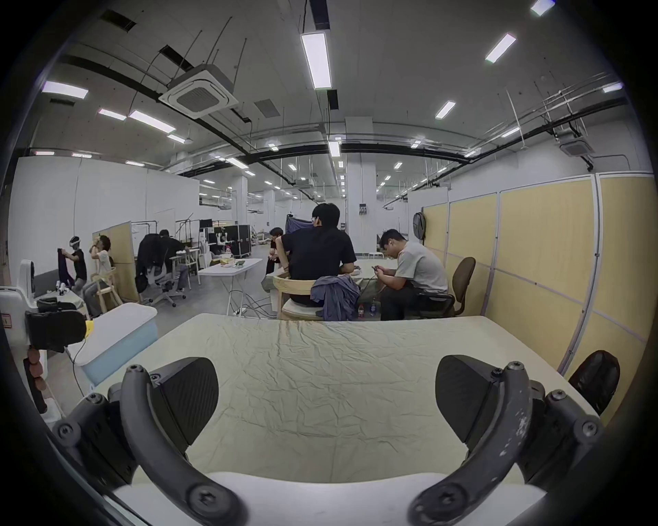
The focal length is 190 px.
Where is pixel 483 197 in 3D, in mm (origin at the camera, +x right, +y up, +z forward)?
(1477, 631, 1405)

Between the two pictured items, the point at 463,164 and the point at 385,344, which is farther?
the point at 463,164

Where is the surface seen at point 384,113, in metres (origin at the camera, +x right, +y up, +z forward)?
(1.922, 5.265, 5.332)

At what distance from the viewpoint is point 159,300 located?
2.531 metres

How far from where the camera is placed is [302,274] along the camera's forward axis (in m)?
1.326

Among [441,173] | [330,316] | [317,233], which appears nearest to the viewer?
[330,316]

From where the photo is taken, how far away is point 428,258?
4.603 ft

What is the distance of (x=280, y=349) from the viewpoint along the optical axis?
840 millimetres

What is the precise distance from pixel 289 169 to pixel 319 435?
26.702 feet

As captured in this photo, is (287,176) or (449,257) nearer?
(449,257)

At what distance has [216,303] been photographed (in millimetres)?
2654

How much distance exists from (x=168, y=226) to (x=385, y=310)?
529.9 cm

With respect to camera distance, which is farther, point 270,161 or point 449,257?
point 270,161

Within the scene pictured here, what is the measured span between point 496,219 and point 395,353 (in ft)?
4.790

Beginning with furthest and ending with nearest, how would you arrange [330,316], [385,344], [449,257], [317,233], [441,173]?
[441,173] → [449,257] → [317,233] → [330,316] → [385,344]

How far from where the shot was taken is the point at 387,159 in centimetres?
636.9

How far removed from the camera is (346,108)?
17.115 feet

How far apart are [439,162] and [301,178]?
5.779 meters

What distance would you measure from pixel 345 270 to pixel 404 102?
6434 mm

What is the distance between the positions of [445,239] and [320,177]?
595.8 cm

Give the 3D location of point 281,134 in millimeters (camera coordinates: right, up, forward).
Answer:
(-1571, 4292, 5415)

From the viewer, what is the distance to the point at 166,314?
2109 millimetres

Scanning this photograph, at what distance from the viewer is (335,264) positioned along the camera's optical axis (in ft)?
4.502
